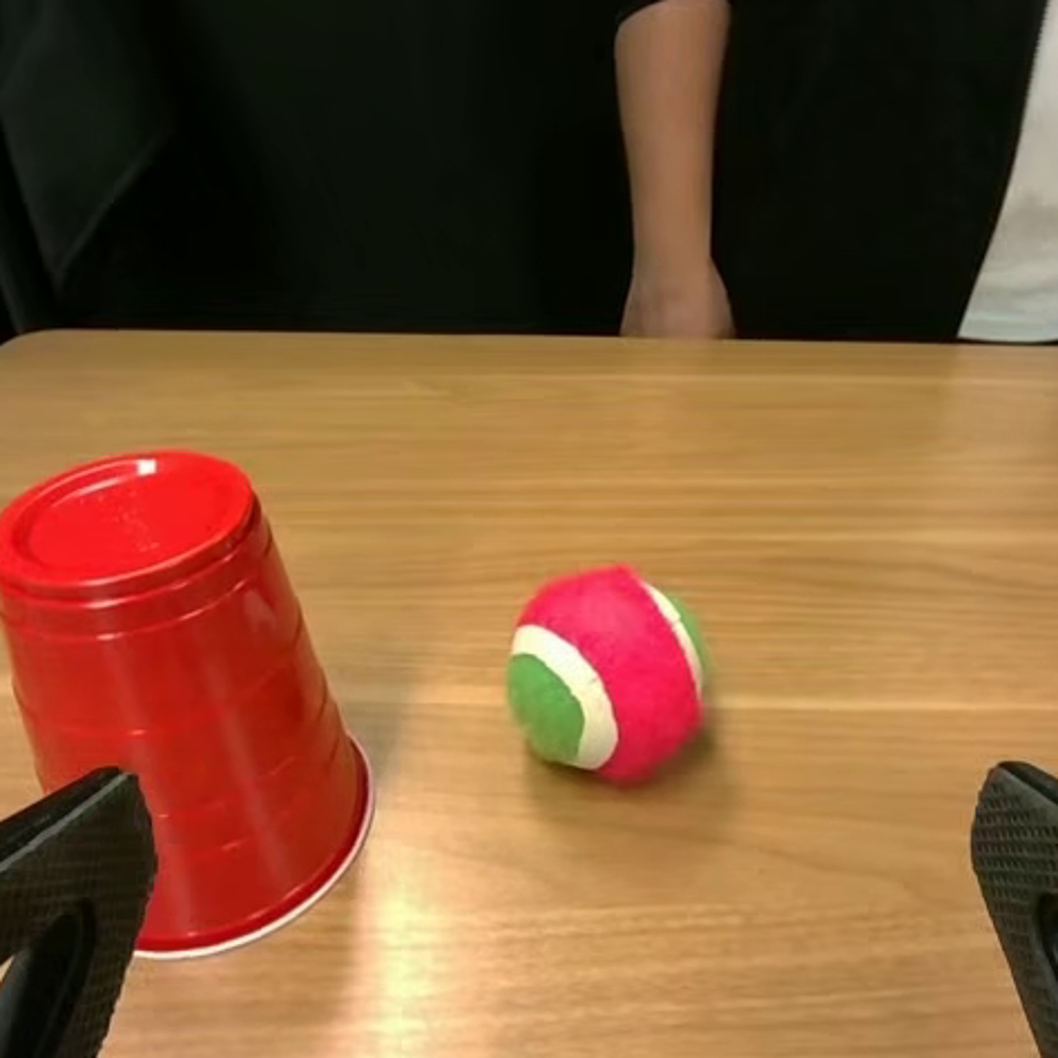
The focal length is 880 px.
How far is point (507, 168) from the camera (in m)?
0.594
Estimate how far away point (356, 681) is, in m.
0.323
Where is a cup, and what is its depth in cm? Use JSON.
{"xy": [148, 610], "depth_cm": 19.4}
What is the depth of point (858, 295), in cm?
62.1
